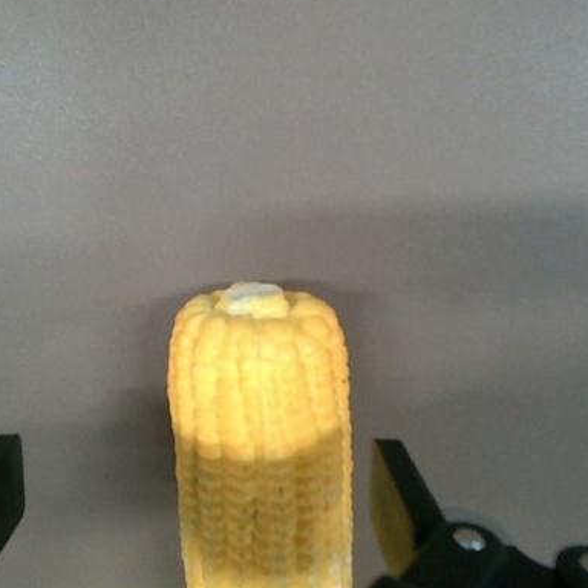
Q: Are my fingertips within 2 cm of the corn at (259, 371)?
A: No.
